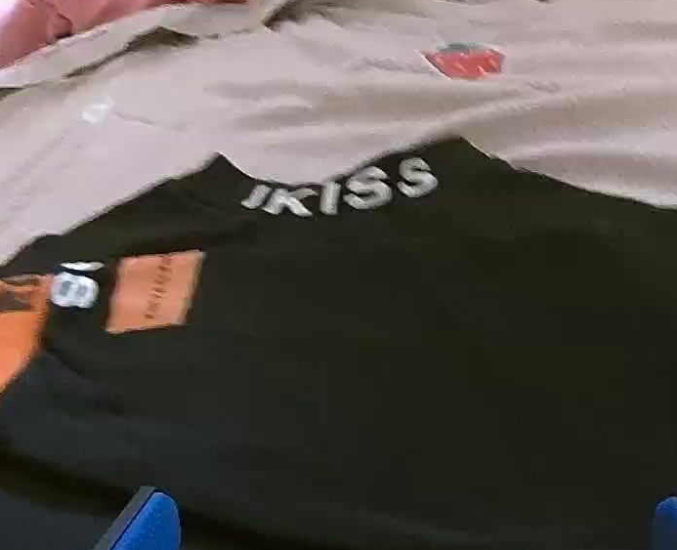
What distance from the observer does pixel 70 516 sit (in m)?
0.189

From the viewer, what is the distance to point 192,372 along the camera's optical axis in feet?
0.741

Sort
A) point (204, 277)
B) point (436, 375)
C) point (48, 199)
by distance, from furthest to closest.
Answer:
point (48, 199) > point (204, 277) > point (436, 375)

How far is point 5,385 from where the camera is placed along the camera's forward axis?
0.740ft

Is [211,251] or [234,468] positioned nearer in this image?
[234,468]

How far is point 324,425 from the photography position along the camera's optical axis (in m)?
0.193

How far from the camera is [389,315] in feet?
0.735

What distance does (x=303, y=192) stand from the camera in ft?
0.969

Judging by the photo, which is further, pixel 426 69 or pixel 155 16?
pixel 155 16

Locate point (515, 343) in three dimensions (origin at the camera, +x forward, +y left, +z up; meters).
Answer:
(0.200, -0.061, -0.023)

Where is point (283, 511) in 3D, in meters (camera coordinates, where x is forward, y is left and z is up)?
(0.171, 0.018, -0.070)

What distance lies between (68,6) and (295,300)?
0.658 metres

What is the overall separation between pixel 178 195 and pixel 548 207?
0.188m

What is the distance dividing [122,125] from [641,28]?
38.5 centimetres

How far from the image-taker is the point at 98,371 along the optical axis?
0.241 m

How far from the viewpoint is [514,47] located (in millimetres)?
368

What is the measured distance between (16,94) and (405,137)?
0.439 m

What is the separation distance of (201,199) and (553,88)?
0.203 m

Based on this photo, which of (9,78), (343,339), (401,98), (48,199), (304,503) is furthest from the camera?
(9,78)

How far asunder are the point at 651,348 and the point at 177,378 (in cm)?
17.5

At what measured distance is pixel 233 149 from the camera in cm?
36.0

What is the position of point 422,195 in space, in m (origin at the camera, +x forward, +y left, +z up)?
(0.272, -0.038, 0.037)

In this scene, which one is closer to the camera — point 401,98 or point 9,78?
point 401,98
